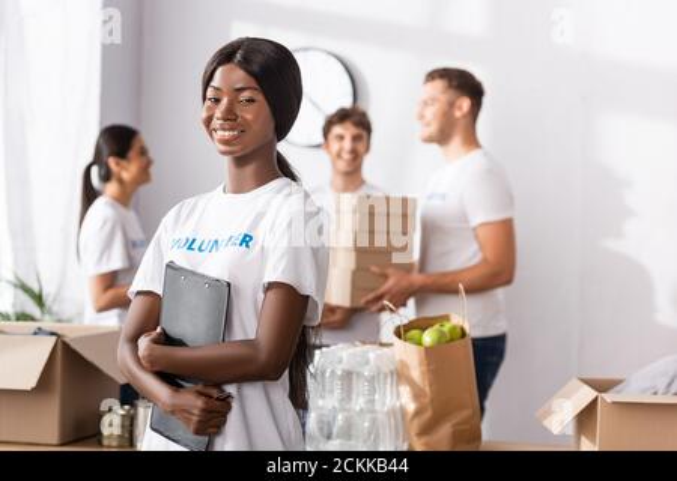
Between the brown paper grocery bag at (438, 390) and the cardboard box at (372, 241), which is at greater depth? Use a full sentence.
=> Between the brown paper grocery bag at (438, 390) and the cardboard box at (372, 241), the more distant from the lens is the cardboard box.
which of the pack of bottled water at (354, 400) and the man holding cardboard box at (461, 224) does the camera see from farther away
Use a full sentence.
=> Comparing the pack of bottled water at (354, 400) with the man holding cardboard box at (461, 224), the object at greater depth is the man holding cardboard box.
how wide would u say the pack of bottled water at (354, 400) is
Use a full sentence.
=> Edge to edge, the pack of bottled water at (354, 400) spans 0.26 m.
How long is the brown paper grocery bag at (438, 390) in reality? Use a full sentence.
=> The longest side of the brown paper grocery bag at (438, 390) is approximately 0.32 m.
